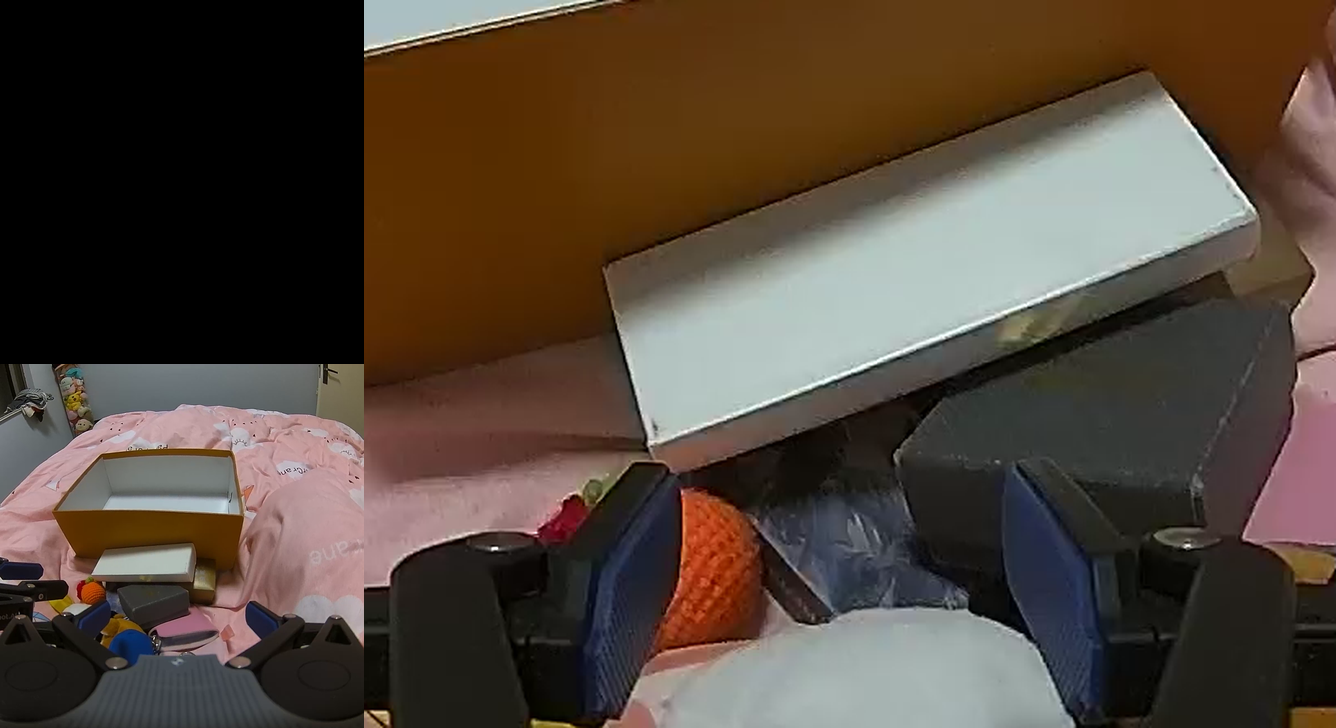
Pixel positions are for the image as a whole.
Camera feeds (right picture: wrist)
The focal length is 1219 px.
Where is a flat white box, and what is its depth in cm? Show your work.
Location: (921, 267)
Opposite edges: (631, 375), (1217, 161)
Apparent span = sqrt((1217 - 631)**2 + (375 - 161)**2) = 624 px
Actual span ~ 15.4 cm
Depth = focal length * actual span / apparent span = 1219 * 15.4 / 624 = 30.1 cm
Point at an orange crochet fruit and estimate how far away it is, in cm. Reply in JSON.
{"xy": [714, 560], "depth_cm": 27.0}
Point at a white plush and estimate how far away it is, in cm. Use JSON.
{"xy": [873, 723], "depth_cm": 20.0}
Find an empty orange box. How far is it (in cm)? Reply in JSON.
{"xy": [771, 123], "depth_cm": 29.2}
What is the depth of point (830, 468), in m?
0.30
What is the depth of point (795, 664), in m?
0.22
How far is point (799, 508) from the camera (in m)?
0.29
